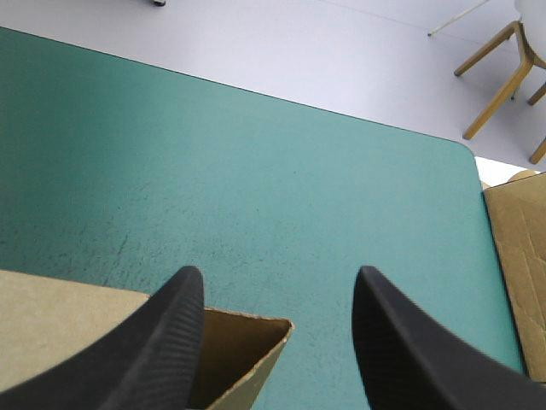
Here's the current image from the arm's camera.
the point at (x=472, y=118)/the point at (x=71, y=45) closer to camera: the point at (x=71, y=45)
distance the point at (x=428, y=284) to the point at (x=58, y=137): 52 cm
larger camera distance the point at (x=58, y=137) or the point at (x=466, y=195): the point at (x=466, y=195)
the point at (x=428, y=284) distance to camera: 56 cm
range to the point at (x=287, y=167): 61 cm
